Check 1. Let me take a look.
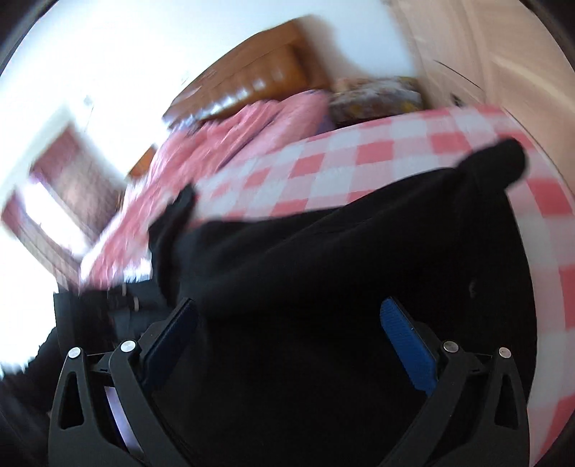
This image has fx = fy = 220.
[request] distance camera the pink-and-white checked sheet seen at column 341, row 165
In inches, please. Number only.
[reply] 11.6
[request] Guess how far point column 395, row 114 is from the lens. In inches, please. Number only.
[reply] 39.3
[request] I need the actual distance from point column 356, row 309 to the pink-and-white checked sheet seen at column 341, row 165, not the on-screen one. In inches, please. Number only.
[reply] 8.3
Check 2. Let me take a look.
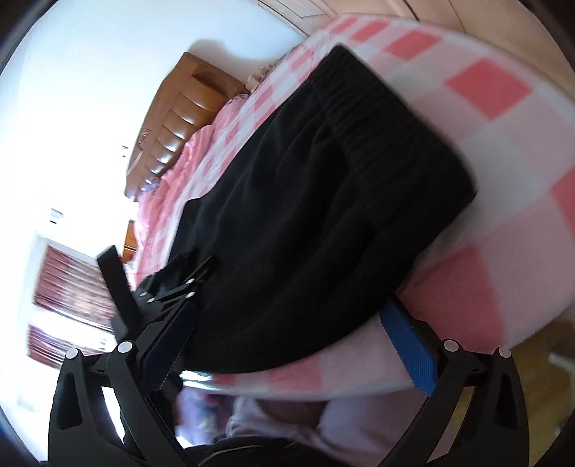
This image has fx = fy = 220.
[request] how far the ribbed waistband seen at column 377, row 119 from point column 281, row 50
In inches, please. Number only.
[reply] 68.7
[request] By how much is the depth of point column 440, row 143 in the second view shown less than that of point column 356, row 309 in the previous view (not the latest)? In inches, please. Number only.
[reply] 2.8
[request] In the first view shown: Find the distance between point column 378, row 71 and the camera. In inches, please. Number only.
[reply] 43.8
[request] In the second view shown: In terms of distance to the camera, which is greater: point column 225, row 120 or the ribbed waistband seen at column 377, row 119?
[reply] point column 225, row 120
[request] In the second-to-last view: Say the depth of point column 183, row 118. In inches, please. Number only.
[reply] 70.6
